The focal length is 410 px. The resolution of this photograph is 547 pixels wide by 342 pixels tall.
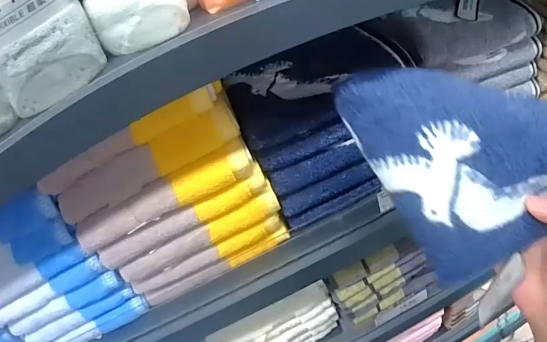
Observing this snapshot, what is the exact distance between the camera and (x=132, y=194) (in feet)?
1.211

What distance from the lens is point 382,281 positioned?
57.8 cm

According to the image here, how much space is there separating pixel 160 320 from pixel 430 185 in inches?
14.28

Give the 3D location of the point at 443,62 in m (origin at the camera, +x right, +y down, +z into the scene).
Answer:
(0.175, -0.118, 0.393)

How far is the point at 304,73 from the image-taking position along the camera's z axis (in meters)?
0.407

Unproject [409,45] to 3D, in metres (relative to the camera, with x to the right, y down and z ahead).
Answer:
(0.140, -0.136, 0.404)

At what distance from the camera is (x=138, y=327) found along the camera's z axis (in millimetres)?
461

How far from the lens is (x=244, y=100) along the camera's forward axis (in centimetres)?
40.6

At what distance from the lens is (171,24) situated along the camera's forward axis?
264 millimetres

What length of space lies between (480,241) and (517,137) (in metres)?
0.076

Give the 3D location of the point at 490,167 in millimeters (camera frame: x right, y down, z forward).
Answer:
(140, -4, 239)

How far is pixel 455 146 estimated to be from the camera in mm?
249

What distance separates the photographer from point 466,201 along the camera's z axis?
24.3 cm

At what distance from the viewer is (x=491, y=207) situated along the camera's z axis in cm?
23.9
